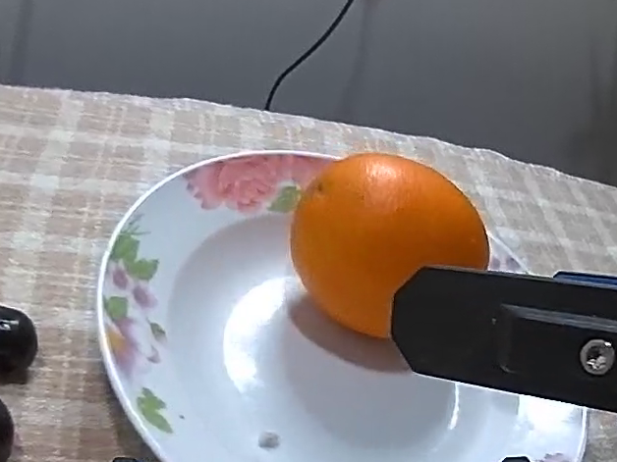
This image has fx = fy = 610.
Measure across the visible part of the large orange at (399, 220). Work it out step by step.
Actual size ≈ 6.2 cm
Endpoints: (306, 288), (452, 183)
Apparent size = √((452 − 306)² + (288 − 183)²) = 180 px
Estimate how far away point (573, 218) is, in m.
0.37
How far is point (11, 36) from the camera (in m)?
0.39
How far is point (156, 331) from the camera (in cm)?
18.4
